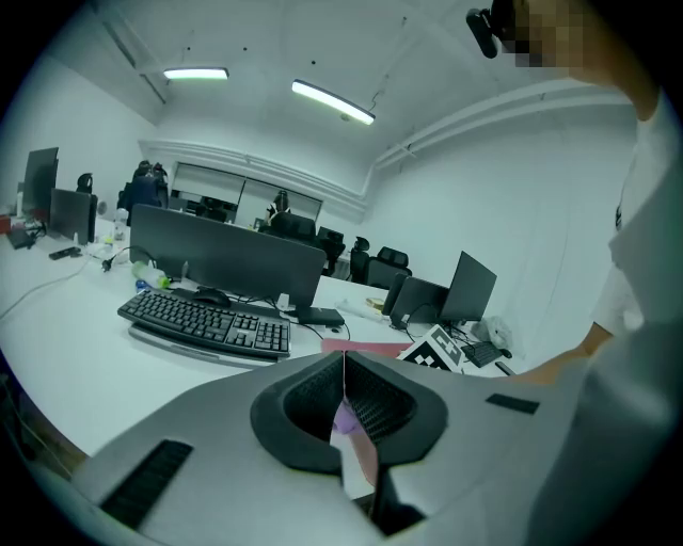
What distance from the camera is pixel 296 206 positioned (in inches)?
134.00

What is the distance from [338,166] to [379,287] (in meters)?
2.669

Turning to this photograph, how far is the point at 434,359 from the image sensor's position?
166 mm

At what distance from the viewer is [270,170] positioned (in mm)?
2645

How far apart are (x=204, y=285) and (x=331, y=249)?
7.896ft

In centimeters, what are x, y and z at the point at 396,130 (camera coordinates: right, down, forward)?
(93.5, -252.3, 223.0)

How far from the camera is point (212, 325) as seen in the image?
1.002 feet

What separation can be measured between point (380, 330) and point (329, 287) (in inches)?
18.57

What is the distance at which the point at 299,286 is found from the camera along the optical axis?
60.0 cm

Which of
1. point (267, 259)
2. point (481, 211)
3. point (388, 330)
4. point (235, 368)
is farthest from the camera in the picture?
point (481, 211)

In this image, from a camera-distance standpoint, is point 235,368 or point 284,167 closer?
point 235,368

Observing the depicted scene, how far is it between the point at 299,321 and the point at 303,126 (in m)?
3.744

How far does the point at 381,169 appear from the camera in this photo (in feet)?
10.521

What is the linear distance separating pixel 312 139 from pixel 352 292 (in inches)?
129.69

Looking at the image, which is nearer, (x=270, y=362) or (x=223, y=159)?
(x=270, y=362)

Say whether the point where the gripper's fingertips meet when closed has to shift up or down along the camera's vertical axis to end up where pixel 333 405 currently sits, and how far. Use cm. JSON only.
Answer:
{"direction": "down", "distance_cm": 3.3}

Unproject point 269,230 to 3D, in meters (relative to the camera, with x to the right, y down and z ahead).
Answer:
(-0.576, -0.327, 1.168)

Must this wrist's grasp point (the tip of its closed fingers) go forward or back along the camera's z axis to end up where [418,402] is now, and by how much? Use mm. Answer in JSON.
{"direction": "back", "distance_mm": 60}

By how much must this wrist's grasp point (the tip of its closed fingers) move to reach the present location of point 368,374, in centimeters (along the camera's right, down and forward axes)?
(0.6, 0.4, -2.8)

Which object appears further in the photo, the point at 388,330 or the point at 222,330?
the point at 388,330

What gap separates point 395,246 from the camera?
2498 millimetres

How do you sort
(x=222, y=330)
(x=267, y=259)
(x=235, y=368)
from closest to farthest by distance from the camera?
(x=235, y=368) → (x=222, y=330) → (x=267, y=259)

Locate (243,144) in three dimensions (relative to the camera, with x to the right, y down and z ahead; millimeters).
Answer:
(-1926, -2488, 2332)

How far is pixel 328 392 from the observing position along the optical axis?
0.084m

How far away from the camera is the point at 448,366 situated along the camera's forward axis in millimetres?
155

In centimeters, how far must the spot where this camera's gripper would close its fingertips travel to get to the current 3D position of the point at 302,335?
42.0

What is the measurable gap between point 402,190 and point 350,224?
4.798 ft
